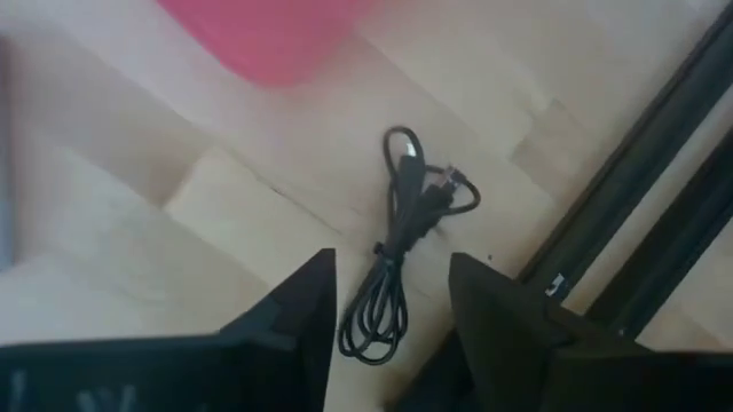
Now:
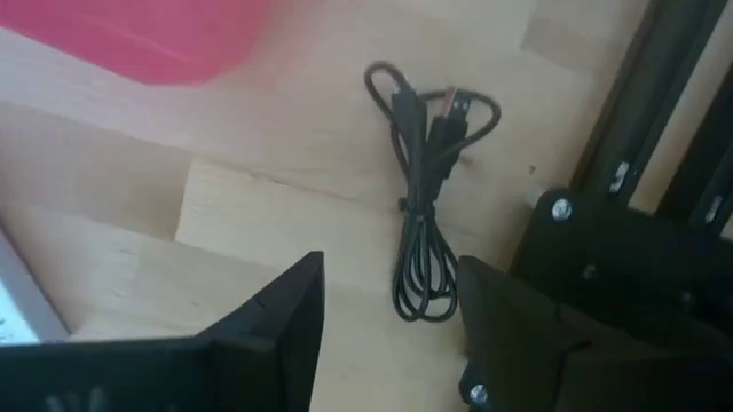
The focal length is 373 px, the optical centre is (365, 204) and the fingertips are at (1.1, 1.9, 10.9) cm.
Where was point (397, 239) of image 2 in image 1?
[362, 278]
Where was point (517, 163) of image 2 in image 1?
[479, 247]
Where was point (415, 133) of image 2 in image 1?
[412, 190]
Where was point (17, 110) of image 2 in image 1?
[75, 46]
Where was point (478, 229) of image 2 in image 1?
[430, 292]
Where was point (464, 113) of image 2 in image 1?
[453, 190]
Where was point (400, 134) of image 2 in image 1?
[395, 190]
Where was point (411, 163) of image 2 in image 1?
[399, 214]
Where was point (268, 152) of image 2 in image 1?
[280, 164]
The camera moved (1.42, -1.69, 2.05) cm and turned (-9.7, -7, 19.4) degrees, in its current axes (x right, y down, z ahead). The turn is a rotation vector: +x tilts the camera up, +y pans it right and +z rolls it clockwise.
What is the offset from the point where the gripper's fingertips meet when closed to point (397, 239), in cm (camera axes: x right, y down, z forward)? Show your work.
Same point in image 1: (362, 278)
Lens distortion: small
Without the rotation = (362, 278) rotated by (9.7, 7, -19.4) degrees = (421, 205)
Shift in y = 205 - 239 = -34 px
Pixels from centre = 205 - 204 = 1 px
Depth = (focal length * move down - pixels from centre * move ahead) / shift = (373 * (-1.69) - 1 * 2.05) / (-34) = (-630.37 - 2.05) / (-34) = -632.42 / (-34) = 18.6 cm
Right of the camera = (x - centre x) * depth / focal length = (397 - 365) * 18.6 / 373 = 1.6 cm
Down from the camera = (y - centre y) * depth / focal length = (239 - 204) * 18.6 / 373 = 1.7 cm
Offset = (right, down, depth) - fingertips = (1.6, 1.7, 18.6) - (1.1, 1.9, 10.9) = (0.5, -0.2, 7.7) cm
Is that point where the fingertips would close? no
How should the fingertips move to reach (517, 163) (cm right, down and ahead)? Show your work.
Same point in image 1: (479, 247)
Lens distortion: small
Without the rotation = (479, 247) rotated by (9.7, 7, -19.4) degrees = (528, 135)
Shift in y = 135 - 163 = -28 px
Pixels from centre = 135 - 204 = -69 px
Depth = (focal length * move down - pixels from centre * move ahead) / shift = (373 * (-1.69) - (-69) * 2.05) / (-28) = (-630.37 - (-141.45)) / (-28) = -488.92 / (-28) = 17.5 cm
Right of the camera = (x - centre x) * depth / focal length = (517 - 365) * 17.5 / 373 = 7.1 cm
Down from the camera = (y - centre y) * depth / focal length = (163 - 204) * 17.5 / 373 = -1.9 cm
Offset = (right, down, depth) - fingertips = (7.1, -1.9, 17.5) - (1.1, 1.9, 10.9) = (6.0, -3.8, 6.6) cm
Is that point where the fingertips would close? no
